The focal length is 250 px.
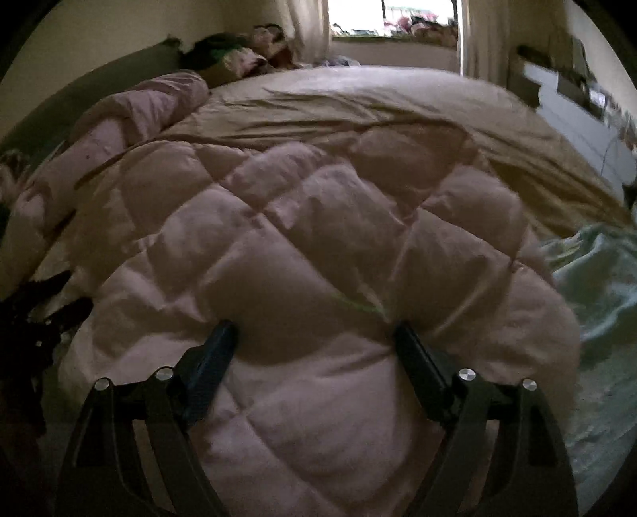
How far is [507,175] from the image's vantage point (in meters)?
0.259

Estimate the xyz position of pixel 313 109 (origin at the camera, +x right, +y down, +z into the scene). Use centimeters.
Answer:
(-0.8, -36.1, 50.4)

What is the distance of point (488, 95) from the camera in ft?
1.926

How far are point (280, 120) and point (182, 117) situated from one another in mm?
667

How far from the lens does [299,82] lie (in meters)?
0.814

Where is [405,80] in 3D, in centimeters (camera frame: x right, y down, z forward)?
(33.0, -66.9, 68.2)

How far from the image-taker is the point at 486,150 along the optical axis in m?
0.298

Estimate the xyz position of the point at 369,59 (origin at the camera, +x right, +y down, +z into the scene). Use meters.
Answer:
(0.496, -1.901, 1.683)

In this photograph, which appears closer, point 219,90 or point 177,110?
point 177,110

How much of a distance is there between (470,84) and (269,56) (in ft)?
5.010

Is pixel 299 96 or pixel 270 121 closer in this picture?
pixel 270 121

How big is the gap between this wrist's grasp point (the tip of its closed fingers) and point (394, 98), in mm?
631

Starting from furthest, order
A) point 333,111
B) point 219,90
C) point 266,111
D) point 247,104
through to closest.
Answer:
point 219,90, point 247,104, point 266,111, point 333,111

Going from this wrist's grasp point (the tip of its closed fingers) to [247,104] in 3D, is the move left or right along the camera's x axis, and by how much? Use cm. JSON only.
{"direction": "left", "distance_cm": 23.8}

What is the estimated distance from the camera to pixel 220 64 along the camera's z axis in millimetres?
1166

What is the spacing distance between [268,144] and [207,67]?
1539mm

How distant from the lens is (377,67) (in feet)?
3.203

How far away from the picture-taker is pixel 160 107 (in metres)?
0.655

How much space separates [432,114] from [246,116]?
0.483m

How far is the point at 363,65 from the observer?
173.5 cm

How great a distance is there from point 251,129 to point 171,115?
23.53 inches

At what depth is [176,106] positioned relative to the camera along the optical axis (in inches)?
29.08

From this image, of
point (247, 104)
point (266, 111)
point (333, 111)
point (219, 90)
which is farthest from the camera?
point (219, 90)

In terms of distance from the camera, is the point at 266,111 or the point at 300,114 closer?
the point at 300,114

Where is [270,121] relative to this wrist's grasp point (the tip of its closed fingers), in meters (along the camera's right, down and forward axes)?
(-0.110, -0.356, 0.362)

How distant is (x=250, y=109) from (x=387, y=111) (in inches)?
16.63
